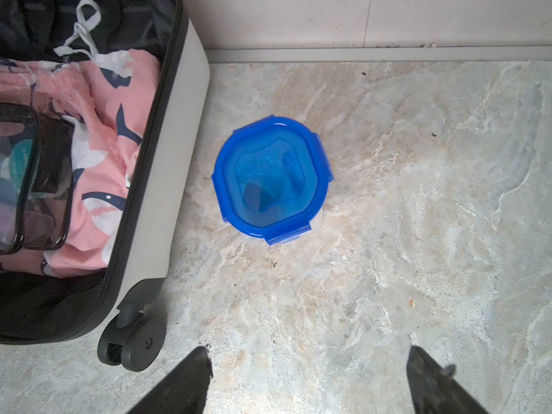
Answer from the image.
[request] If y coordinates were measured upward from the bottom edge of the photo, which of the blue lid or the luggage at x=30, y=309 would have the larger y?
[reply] The blue lid
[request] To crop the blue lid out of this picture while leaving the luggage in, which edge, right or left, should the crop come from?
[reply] Right
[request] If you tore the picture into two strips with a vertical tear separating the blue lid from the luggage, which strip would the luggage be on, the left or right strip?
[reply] Left
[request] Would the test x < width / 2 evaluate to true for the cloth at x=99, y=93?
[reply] Yes
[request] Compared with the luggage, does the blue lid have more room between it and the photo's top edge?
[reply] No
